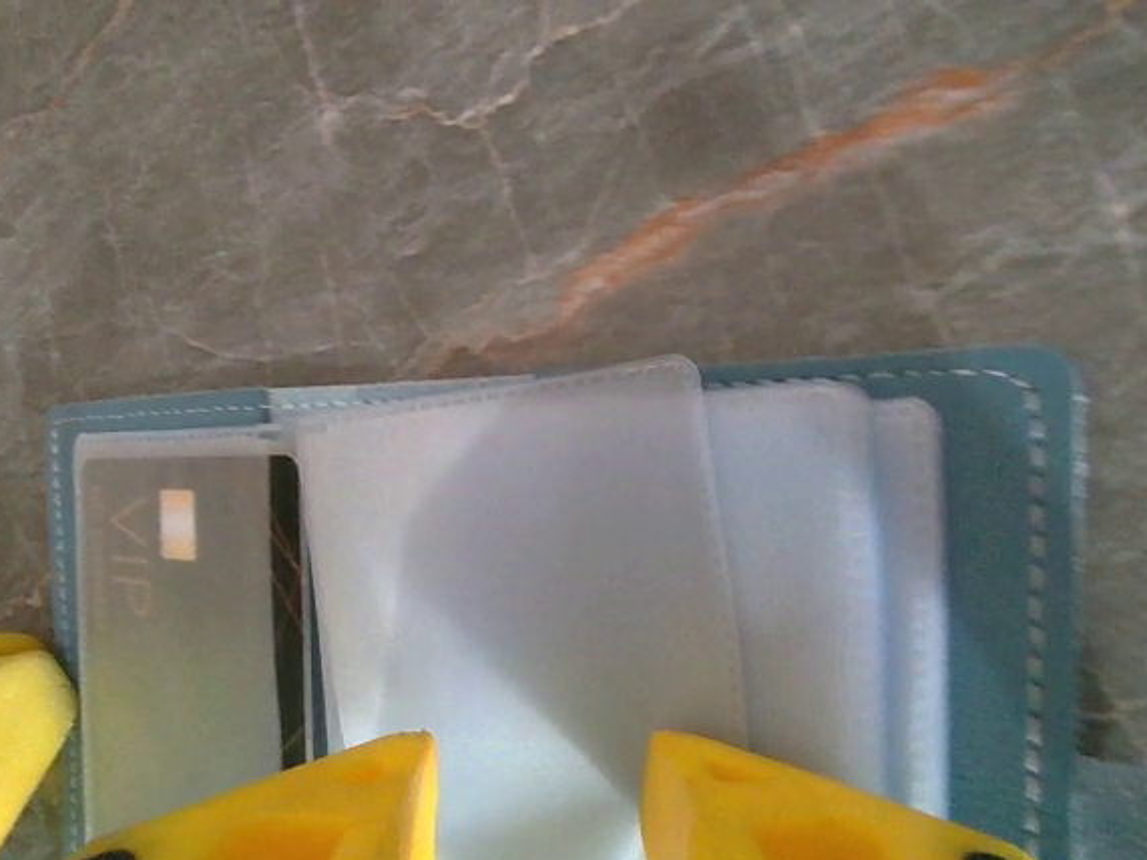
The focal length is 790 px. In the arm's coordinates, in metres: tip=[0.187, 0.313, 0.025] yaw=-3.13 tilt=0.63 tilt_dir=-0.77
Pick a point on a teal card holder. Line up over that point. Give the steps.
Teal card holder: at (1049, 523)
Spot straight below the gripper: (555, 765)
Offset right in the picture ≈ 0.051 m
Offset up in the picture ≈ 0.030 m
Picture right, in the arm's axes = (cos(yaw), sin(yaw)) = (cos(-3.13), sin(-3.13)) = (-1.000, -0.012)
Picture up, in the arm's axes = (-sin(yaw), cos(yaw)) = (0.012, -1.000)
Move = offset right × picture right + offset up × picture up = 0.051 × (-1.000, -0.012) + 0.030 × (0.012, -1.000) = (-0.051, -0.031) m
Target = tip + move = (0.187, 0.313) + (-0.051, -0.031) = (0.136, 0.282) m
Length of the move = √((-0.051)² + (-0.031)²) = 0.060 m
Lined up before moving (within 0.02 m)? 0.060 ≥ 0.02, so no
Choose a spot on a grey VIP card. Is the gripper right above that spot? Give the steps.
Grey VIP card: at (175, 643)
Spot straight below the gripper: (555, 765)
Offset right in the picture ≈ -0.067 m
Offset up in the picture ≈ 0.007 m
Picture right, in the arm's axes = (cos(yaw), sin(yaw)) = (cos(-3.13), sin(-3.13)) = (-1.000, -0.012)
Picture up, in the arm's axes = (-sin(yaw), cos(yaw)) = (0.012, -1.000)
Move = offset right × picture right + offset up × picture up = -0.067 × (-1.000, -0.012) + 0.007 × (0.012, -1.000) = (0.067, -0.006) m
Target = tip + move = (0.187, 0.313) + (0.067, -0.006) = (0.254, 0.307) m
Length of the move = √(0.067² + (-0.006)²) = 0.067 m
Lined up (within 0.02 m)? 0.067 ≥ 0.02, so no
